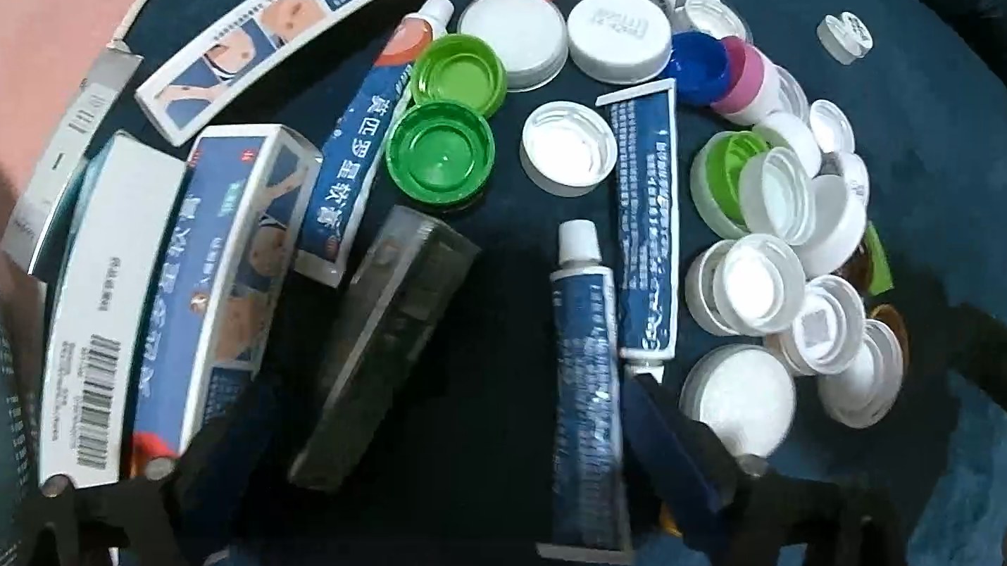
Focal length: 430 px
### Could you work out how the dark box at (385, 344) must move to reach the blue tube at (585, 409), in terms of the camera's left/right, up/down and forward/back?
0.052 metres right / 0.019 metres down / 0.003 metres forward

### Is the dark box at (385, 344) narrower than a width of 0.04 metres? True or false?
True

